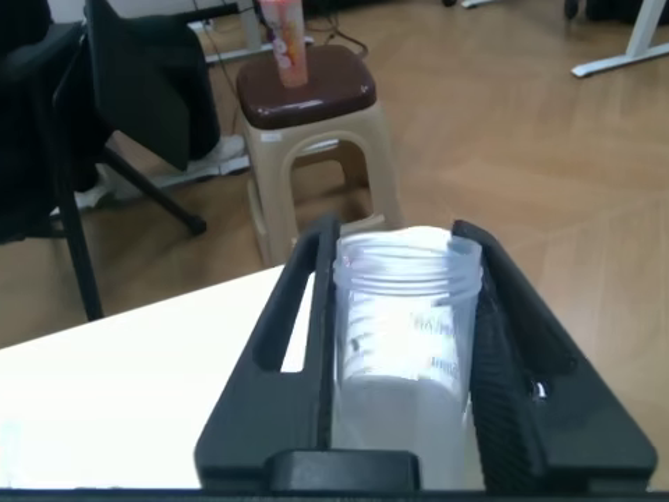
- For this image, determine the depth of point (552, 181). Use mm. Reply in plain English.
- The distance from the camera to point (552, 181) is 1370 mm.
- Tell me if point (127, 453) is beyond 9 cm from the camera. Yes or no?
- yes
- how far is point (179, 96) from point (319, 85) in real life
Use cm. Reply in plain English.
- Going straight from point (319, 85) to point (179, 96) covers 38.8 cm.
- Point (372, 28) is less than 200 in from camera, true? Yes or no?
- yes
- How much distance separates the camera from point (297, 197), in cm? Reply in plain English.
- The distance between the lens and point (297, 197) is 143.3 cm.
